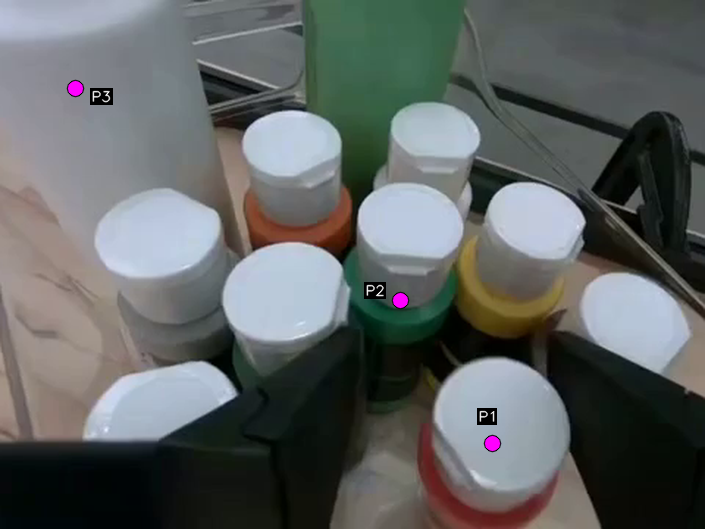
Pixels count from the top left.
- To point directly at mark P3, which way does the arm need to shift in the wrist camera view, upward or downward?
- up
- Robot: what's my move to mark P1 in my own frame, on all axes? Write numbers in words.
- zero inches right, zero inches down, one inch back
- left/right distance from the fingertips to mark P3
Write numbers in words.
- three inches left
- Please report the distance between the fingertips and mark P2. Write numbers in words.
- one inch
